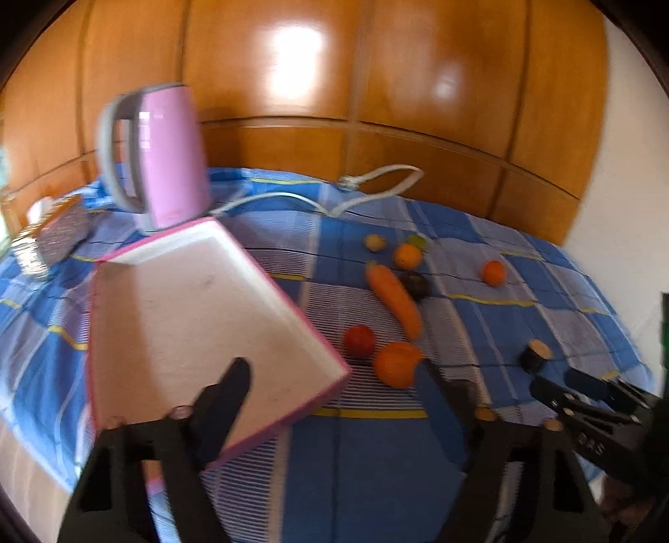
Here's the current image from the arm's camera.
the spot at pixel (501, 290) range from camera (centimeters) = 33.1
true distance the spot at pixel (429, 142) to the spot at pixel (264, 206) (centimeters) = 37.7
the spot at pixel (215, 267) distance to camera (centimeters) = 28.6
